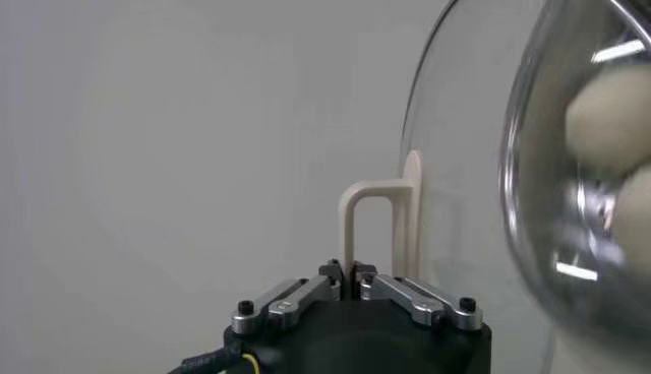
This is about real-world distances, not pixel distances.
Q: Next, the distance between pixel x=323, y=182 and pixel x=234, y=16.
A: 30.6 cm
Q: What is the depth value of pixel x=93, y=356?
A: 58.9 cm
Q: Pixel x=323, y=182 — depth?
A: 53.9 cm
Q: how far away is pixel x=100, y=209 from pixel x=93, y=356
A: 26.3 cm
